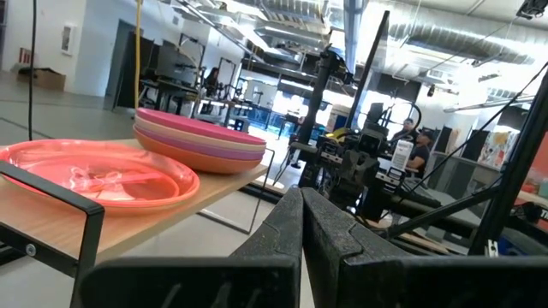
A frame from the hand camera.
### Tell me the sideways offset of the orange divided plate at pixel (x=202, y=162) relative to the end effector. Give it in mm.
Left by 104 millimetres.

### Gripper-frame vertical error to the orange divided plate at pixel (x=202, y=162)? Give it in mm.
Down by 71 millimetres.

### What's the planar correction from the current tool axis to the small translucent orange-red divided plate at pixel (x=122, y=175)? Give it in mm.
Left by 163 millimetres; down by 57 millimetres.

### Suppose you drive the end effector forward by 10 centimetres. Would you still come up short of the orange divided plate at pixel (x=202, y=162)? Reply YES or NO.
YES.

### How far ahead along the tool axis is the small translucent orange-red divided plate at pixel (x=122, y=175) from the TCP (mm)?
Approximately 154 millimetres.

